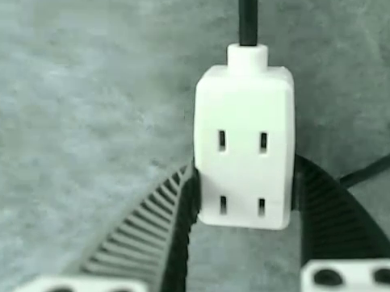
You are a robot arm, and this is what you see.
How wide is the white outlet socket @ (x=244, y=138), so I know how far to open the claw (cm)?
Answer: Around 3.0 centimeters, I'd say.
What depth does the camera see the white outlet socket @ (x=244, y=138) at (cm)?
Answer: I'd estimate 10.8 centimeters.
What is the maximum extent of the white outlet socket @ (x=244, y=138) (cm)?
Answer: About 5.6 centimeters.
